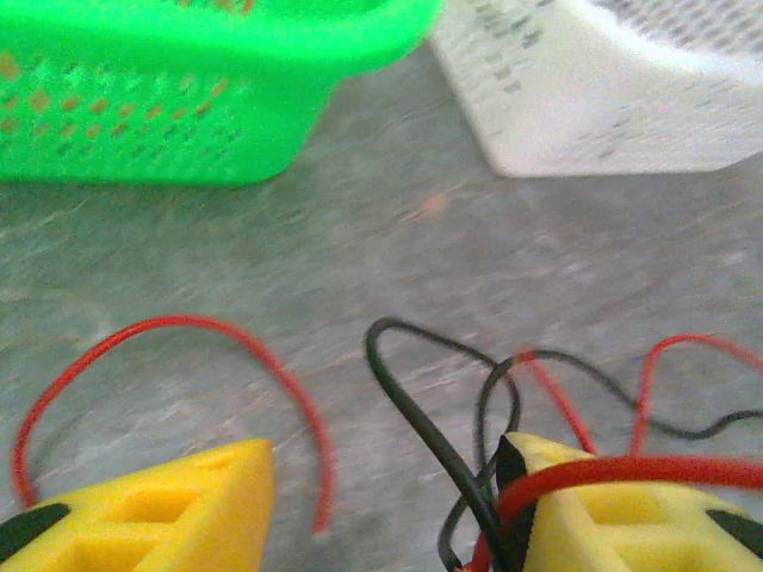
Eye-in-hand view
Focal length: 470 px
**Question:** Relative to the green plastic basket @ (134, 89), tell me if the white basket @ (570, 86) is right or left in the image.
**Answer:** right

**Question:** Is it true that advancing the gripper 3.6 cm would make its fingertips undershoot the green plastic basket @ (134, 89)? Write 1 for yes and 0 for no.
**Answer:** 1

